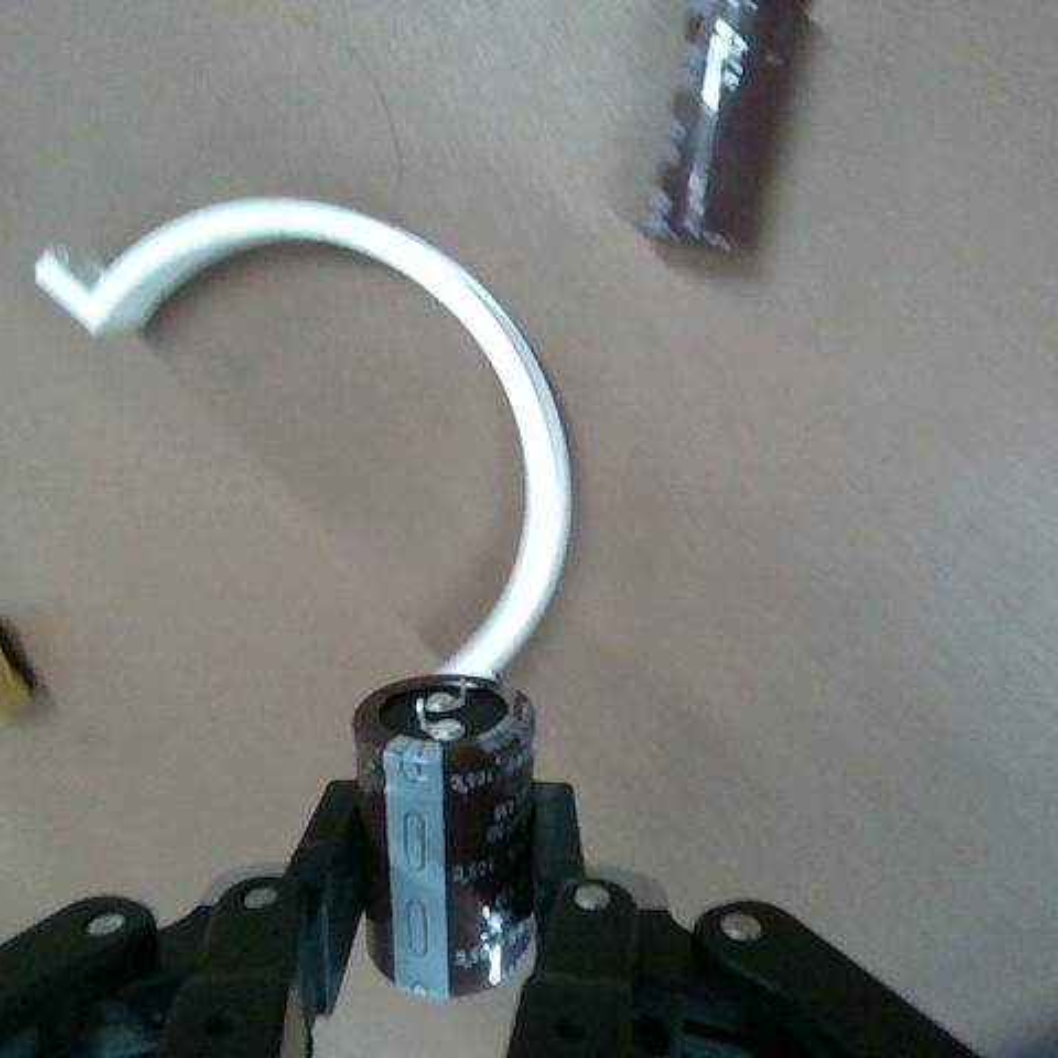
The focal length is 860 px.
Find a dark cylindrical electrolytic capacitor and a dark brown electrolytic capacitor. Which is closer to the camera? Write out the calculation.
Dark cylindrical electrolytic capacitor: at (441, 739), depth ~ 13.1 cm
Dark brown electrolytic capacitor: at (706, 197), depth ~ 20.5 cm
Comparison: 13.1 < 20.5
Closer: dark cylindrical electrolytic capacitor
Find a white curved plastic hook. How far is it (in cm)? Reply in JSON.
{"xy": [113, 296], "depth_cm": 24.8}
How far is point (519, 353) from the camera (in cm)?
24.0
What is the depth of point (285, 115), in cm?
24.7
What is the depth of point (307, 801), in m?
0.309
